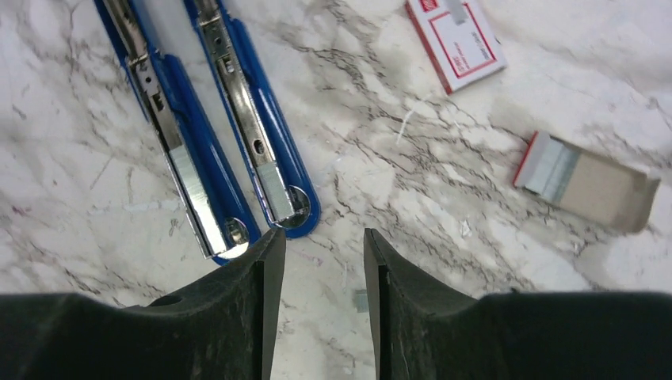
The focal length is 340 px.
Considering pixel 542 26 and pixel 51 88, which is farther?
pixel 51 88

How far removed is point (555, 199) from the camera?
221 millimetres

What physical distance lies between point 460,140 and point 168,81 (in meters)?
0.193

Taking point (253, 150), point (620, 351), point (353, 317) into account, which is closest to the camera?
point (620, 351)

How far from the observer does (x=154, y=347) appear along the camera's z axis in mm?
50

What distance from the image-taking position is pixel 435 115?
8.99 inches

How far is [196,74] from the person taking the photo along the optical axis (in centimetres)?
23.8

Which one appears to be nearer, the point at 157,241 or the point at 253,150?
the point at 253,150

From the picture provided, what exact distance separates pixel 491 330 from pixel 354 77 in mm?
214

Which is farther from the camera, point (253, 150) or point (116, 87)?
point (116, 87)

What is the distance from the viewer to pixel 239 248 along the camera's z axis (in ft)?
0.745

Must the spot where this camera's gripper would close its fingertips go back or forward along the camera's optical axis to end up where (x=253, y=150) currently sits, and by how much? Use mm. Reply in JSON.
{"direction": "forward", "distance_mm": 59}

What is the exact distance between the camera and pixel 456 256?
22.7 cm

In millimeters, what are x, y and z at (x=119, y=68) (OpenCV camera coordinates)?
(-155, -88, 242)

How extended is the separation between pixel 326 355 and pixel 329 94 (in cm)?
17.7

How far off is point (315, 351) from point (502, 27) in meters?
0.251

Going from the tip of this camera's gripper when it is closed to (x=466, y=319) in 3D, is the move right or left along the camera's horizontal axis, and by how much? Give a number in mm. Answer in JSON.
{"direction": "right", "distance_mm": 21}

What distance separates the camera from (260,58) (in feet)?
0.773

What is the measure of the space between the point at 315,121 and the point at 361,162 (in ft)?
0.139

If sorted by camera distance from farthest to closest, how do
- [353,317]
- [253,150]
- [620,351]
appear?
[353,317]
[253,150]
[620,351]

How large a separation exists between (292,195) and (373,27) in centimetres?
12.5

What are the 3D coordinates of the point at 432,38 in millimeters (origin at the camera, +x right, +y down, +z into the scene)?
(60, -98, 219)

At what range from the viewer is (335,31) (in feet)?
0.763

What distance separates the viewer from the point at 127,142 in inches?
9.50

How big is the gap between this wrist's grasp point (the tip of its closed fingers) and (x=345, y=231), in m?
0.083

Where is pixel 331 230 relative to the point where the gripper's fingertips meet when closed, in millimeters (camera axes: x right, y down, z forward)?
(1, 7, 83)

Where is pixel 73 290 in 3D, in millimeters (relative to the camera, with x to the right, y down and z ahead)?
(-189, 70, 243)
